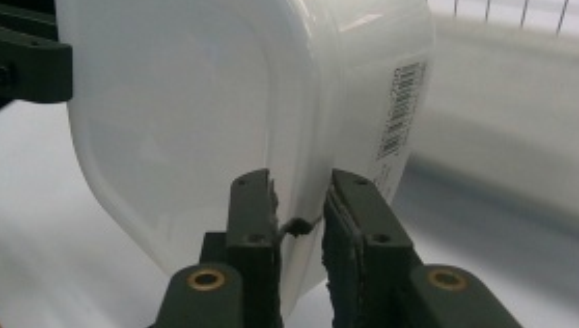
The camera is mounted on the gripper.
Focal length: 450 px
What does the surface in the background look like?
It is a plain, pale white or light grey surface with some soft shadow on it.
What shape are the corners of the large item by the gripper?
Its corners are smoothly rounded.
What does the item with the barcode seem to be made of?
White, slightly translucent plastic
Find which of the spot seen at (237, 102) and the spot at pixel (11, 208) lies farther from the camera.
The spot at pixel (11, 208)
